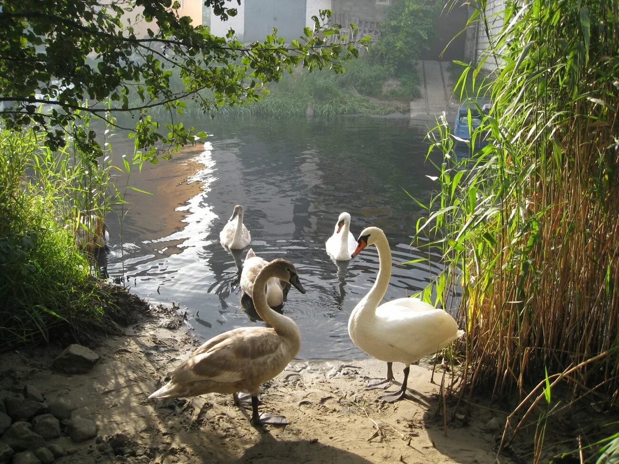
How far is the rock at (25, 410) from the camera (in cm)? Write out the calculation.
Opposite edges: (5, 403), (46, 408)
Real span ≈ 25.8 cm
Span in the image = √((46 - 5)² + (408 - 403)²) = 41 px
Focal length ≈ 560 px
Distance = focal length · real span / span in the image = 560 · 25.8 / 41 = 352.4 cm
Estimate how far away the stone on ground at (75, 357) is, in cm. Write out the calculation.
Opposite edges: (54, 359), (99, 359)
Real span ≈ 33.4 cm
Span in the image = 99 - 54 = 45 px
Distance = focal length · real span / span in the image = 560 · 33.4 / 45 = 415.6 cm
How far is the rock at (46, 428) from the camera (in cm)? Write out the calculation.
Opposite edges: (32, 426), (60, 426)
Real span ≈ 17.0 cm
Span in the image = 60 - 32 = 28 px
Distance = focal length · real span / span in the image = 560 · 17.0 / 28 = 340.0 cm
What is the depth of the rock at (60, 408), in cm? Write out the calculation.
Opposite edges: (47, 408), (74, 408)
Real span ≈ 17.4 cm
Span in the image = 74 - 47 = 27 px
Distance = focal length · real span / span in the image = 560 · 17.4 / 27 = 360.9 cm
